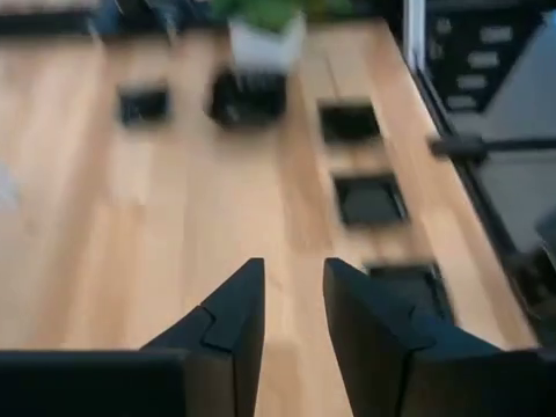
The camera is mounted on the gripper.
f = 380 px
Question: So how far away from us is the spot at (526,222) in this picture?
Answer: 36.5 centimetres.

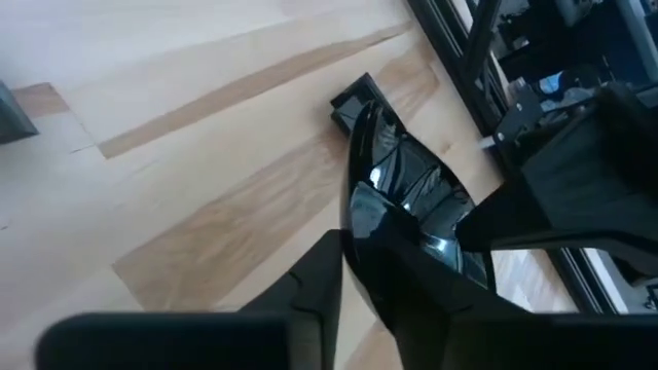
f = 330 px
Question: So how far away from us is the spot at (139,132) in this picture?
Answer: 17.5 centimetres.

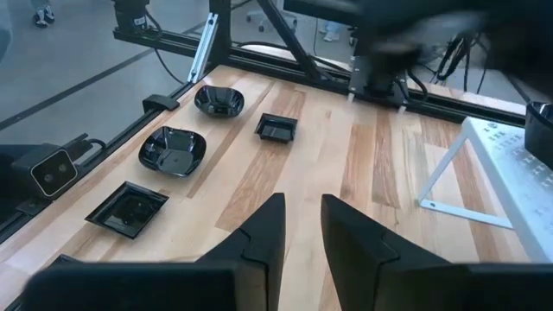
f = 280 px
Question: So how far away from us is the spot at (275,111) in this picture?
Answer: 52.5 centimetres.

